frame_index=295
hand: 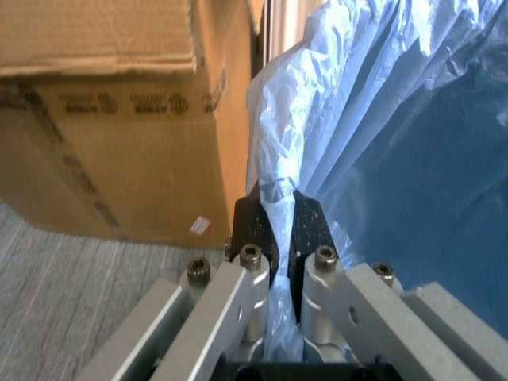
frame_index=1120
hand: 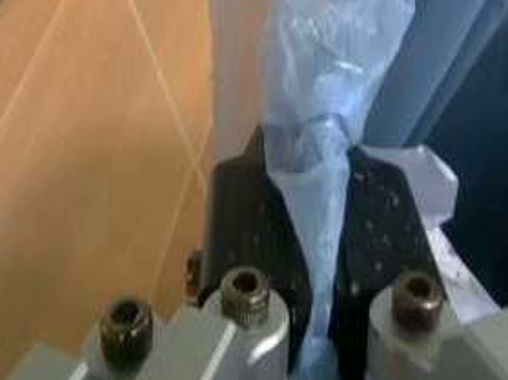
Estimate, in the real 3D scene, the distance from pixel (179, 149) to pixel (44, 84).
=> ~10.9 cm
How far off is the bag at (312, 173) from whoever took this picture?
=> It's roughly 10.0 cm from the lens.
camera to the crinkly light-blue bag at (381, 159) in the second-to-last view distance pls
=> Close to 21.3 cm.
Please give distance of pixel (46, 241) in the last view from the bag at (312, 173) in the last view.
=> Approximately 33.8 cm.
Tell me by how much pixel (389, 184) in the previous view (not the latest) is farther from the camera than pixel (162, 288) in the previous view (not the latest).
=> 14.5 cm.
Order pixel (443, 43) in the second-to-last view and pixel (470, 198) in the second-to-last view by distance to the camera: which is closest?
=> Closer: pixel (443, 43) in the second-to-last view
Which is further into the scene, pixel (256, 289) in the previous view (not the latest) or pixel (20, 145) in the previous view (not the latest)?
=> Pixel (20, 145) in the previous view (not the latest) is more distant.
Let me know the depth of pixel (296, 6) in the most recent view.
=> 9.9 cm from the camera.
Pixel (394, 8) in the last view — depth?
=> 11.1 cm from the camera.
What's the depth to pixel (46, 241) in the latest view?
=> I'd say 40.1 cm.
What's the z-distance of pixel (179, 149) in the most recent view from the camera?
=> Approximately 44.8 cm.
